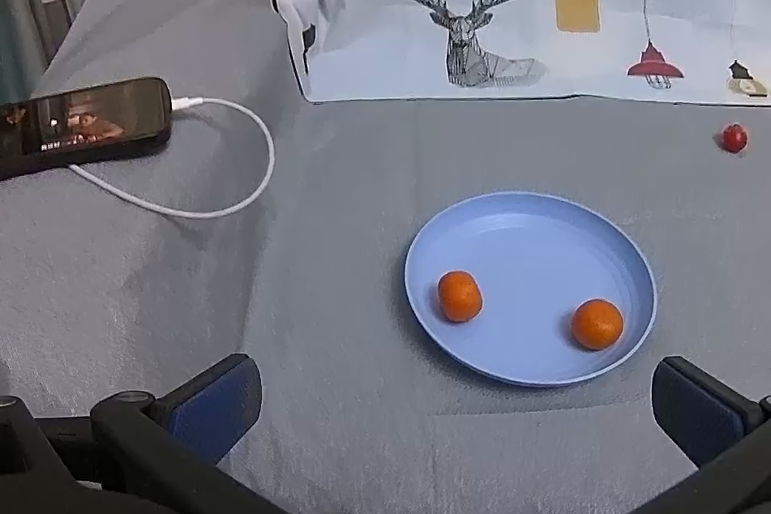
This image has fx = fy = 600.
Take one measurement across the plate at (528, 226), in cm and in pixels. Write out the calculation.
Physical span ≈ 19.7 cm
Opposite edges: (404, 272), (656, 308)
Span in the image = √((656 - 404)² + (308 - 272)²) = 255 px
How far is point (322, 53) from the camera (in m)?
0.70
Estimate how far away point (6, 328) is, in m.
0.23
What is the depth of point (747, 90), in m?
0.73
